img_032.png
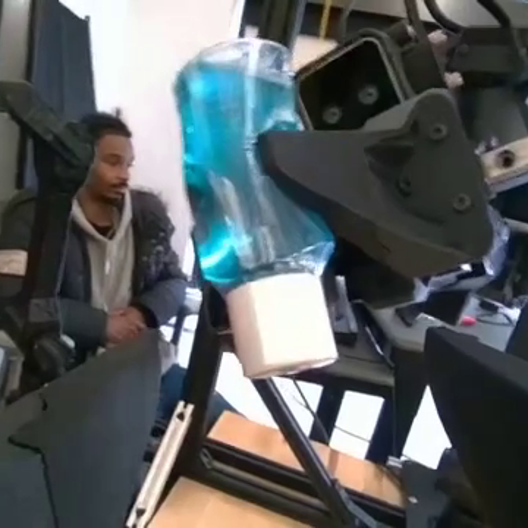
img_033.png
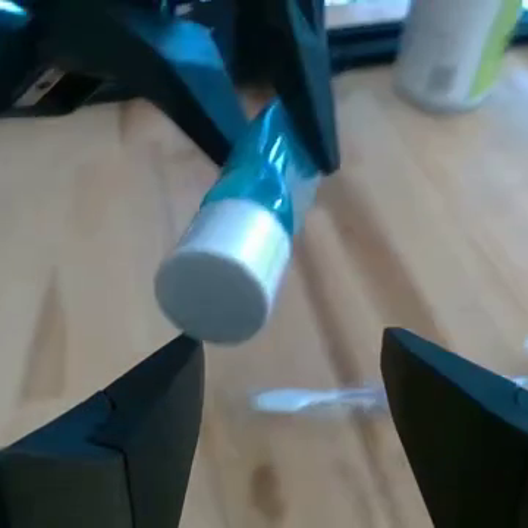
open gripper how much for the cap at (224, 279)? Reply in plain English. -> Edge to edge, the cap at (224, 279) spans 21 mm.
